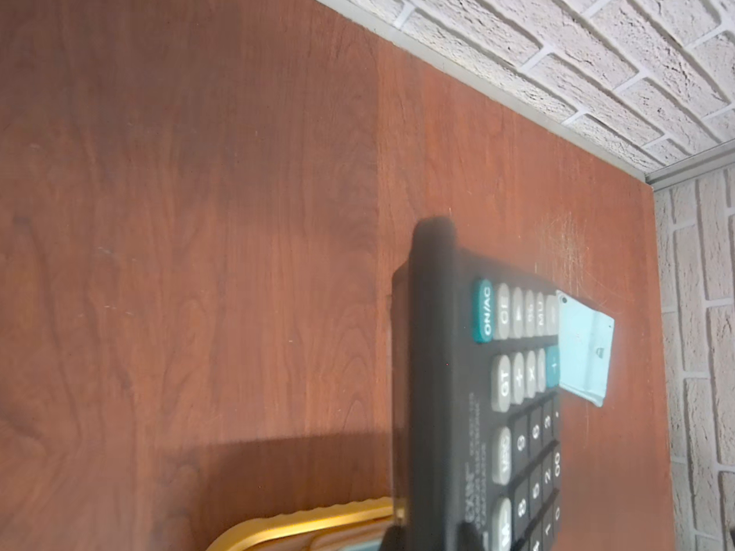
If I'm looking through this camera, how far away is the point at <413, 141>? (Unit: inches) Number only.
17.7
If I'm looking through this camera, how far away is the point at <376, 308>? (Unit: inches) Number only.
15.5
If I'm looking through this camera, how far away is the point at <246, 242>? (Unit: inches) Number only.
13.9
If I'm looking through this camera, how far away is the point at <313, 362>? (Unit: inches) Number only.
14.0
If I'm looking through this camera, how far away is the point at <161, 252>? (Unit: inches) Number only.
12.8
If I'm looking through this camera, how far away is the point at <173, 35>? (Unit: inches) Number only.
14.2
